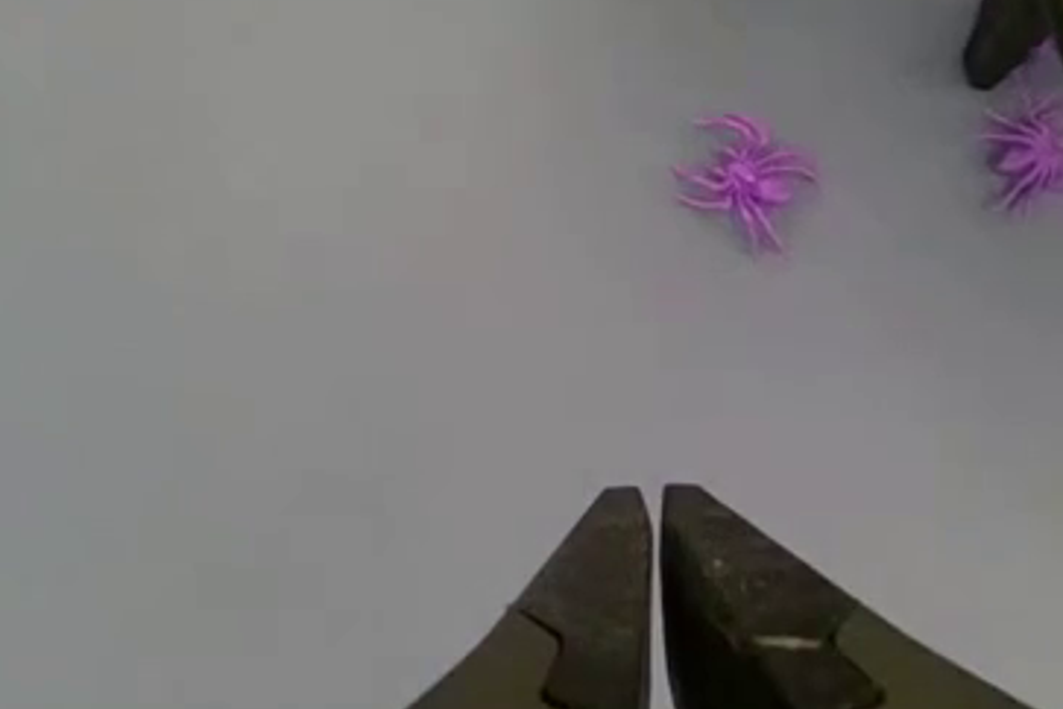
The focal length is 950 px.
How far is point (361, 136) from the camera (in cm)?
19.9
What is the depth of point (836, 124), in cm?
21.8
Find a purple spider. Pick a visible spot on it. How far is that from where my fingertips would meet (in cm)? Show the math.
Where the fingertips would meet: at (648, 548), depth ≈ 10.9 cm
Purple spider: at (745, 183), depth ≈ 21.3 cm
Forward = object depth − fingertip depth = 21.3 − 10.9 = 10.4 cm
Right of the fingertips ≈ 3.2 cm
Down from the fingertips ≈ -6.4 cm
Total distance = √(forward² + right² + down²) = √(10.4² + 3.2² + (-6.4)²) = 12.6 cm
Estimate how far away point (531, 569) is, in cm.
20.6
